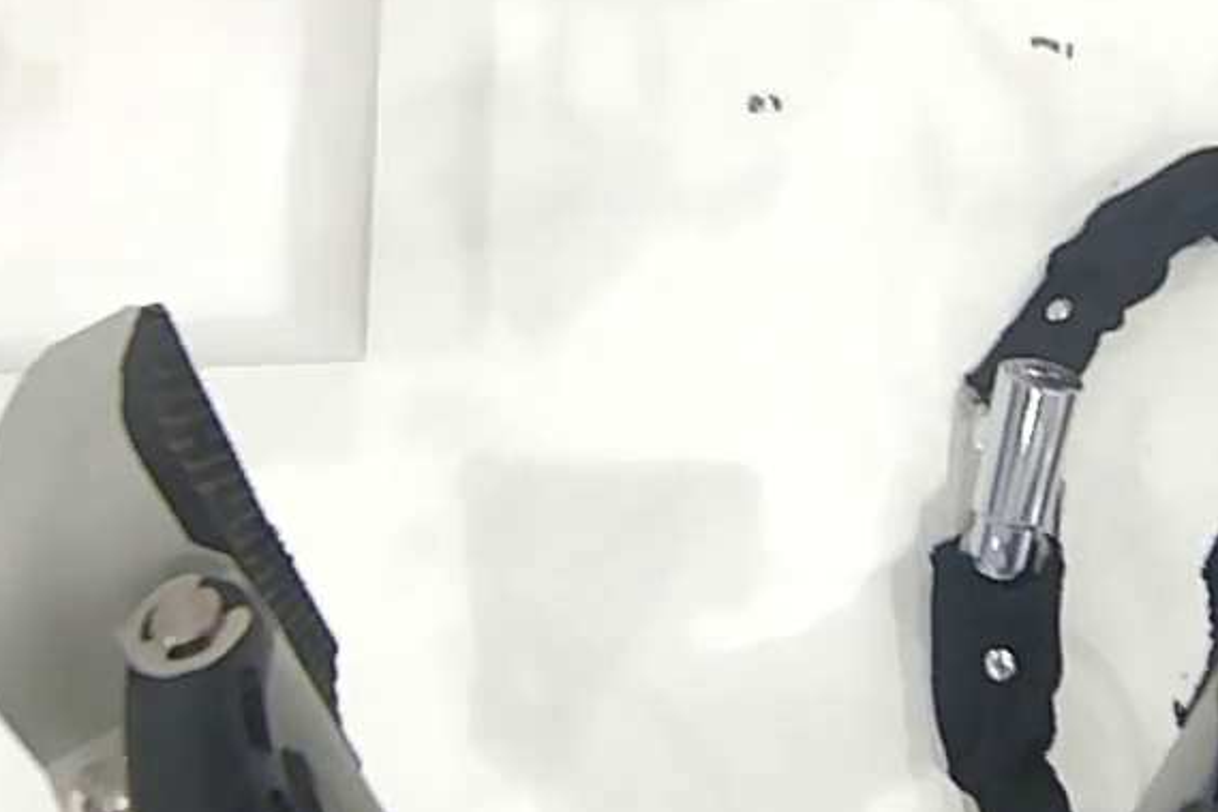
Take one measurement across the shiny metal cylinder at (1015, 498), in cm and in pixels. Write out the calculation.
Real size ≈ 5.0 cm
Endpoints: (1002, 579), (1039, 361)
Size in the image = √((1039 − 1002)² + (579 − 361)²) = 221 px
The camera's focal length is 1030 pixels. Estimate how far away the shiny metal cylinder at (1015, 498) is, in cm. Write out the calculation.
Depth = focal length × real size ÷ size in the image = 1030 × 5.0 ÷ 221 = 23.3 cm
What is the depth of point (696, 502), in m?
0.26
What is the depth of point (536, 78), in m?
0.28
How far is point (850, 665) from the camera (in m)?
0.25
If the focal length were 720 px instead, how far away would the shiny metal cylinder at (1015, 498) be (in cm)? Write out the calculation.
Depth = focal length × real size ÷ size in the image = 720 × 5.0 ÷ 221 = 16.3 cm
